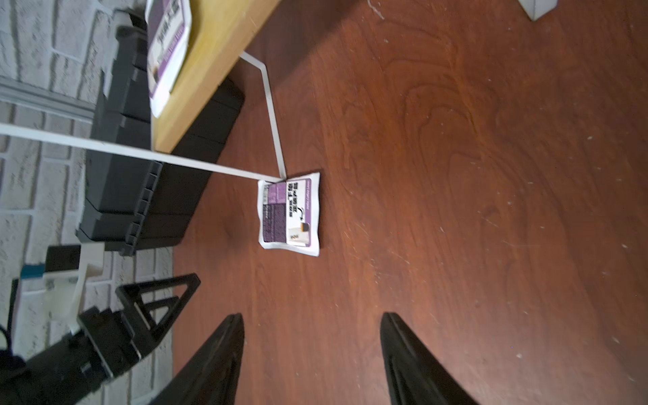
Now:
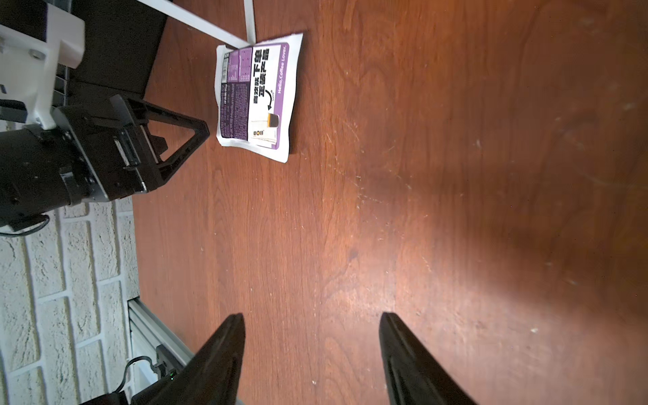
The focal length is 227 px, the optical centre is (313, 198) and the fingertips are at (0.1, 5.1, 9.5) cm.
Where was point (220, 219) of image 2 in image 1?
[263, 310]
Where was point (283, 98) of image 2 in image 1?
[310, 212]
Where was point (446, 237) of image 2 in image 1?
[441, 294]
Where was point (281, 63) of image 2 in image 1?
[307, 190]
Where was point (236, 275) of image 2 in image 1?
[282, 363]
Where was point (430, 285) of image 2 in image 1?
[442, 335]
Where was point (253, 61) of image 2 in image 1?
[287, 190]
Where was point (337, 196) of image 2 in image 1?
[359, 276]
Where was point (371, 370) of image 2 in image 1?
out of view
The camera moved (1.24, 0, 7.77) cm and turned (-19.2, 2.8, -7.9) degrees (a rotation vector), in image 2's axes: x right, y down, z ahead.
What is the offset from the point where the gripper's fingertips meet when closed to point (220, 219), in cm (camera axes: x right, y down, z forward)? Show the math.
Same point in image 1: (263, 310)
Lens distortion: small
Without the rotation = (263, 310) rotated by (19.2, -2.8, 7.9) degrees = (248, 219)
Shift in x = 248 - 220 = 28 px
Pixels from centre = 248 - 313 = -65 px
Depth = (focal length * move right - pixels from centre * move ahead) / shift = (227 * 1.24 - (-65) * 7.77) / 28 = (281.48 - (-505.05)) / 28 = 786.53 / 28 = 28.1 cm
Right of the camera ~ -11.5 cm
Down from the camera ~ 2.4 cm
From the fingertips = (right, down, depth) - fingertips = (-11.5, 2.4, 28.1) - (0.1, 5.1, 9.5) = (-11.6, -2.7, 18.6) cm
Would the fingertips close on that exact spot? no
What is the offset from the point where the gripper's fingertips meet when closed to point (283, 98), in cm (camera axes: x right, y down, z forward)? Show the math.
Same point in image 1: (310, 212)
Lens distortion: small, but non-square pixels can throw off triangulation
Estimated depth ~ 18.9 cm
Right of the camera ~ -2.5 cm
Down from the camera ~ -7.7 cm
From the fingertips = (right, down, depth) - fingertips = (-2.5, -7.7, 18.9) - (0.1, 5.1, 9.5) = (-2.6, -12.8, 9.4) cm
Would the fingertips close on that exact spot? no
